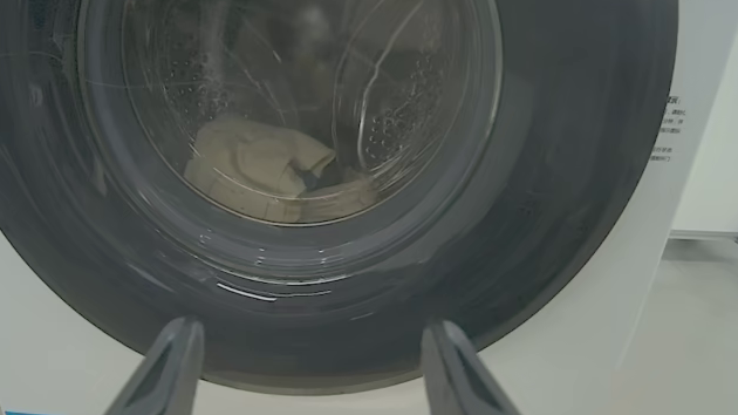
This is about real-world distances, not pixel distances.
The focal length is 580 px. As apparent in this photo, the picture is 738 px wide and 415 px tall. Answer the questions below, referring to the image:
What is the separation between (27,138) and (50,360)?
0.236m

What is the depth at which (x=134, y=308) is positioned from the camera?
435 mm

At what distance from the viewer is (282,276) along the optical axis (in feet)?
1.590

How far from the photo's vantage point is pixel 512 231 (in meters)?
0.428

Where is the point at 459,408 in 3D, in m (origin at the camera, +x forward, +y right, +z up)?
(0.082, 0.013, -0.029)

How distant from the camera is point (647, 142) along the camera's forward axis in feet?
1.251

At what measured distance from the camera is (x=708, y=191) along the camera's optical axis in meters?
1.208

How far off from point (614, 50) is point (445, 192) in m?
0.150

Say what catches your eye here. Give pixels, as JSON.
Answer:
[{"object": "pale clothes", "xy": [259, 165]}]

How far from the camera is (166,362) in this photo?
0.089 metres

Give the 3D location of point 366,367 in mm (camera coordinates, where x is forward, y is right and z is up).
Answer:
(457, -3, -130)

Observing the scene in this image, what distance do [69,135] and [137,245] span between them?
0.097 metres

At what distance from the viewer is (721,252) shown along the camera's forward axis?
4.354 ft

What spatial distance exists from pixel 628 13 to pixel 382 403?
0.373 metres

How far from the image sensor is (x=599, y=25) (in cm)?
36.9
